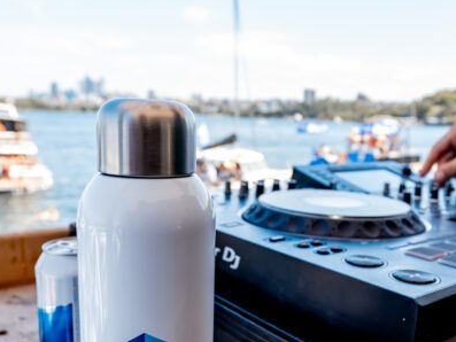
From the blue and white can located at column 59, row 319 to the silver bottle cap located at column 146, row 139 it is 22.0 centimetres.
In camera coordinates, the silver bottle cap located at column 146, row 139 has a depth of 30.4 centimetres.
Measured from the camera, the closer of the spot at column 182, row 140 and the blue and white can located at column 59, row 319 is the spot at column 182, row 140.
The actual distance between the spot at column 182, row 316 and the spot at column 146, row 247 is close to 4.6 centimetres.
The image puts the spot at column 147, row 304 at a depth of 30.7 centimetres.
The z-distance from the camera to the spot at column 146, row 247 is 30.3 centimetres.
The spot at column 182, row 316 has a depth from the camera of 31.4 centimetres.
